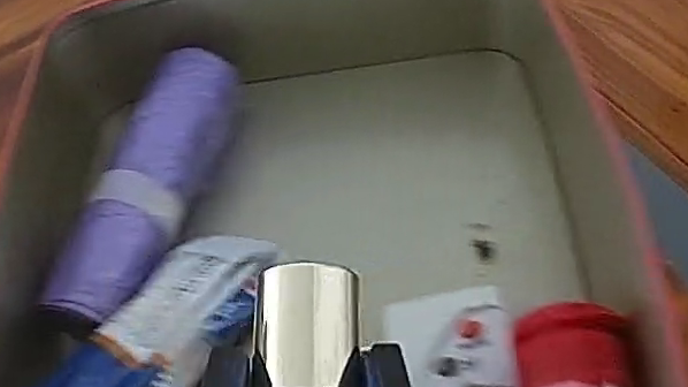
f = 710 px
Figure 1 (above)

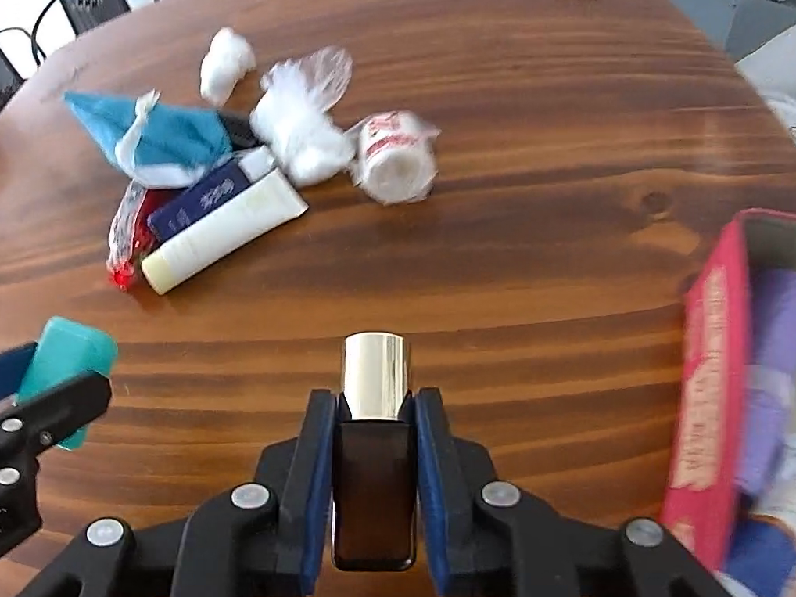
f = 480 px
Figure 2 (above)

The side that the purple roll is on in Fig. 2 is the right.
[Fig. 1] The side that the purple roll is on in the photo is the left.
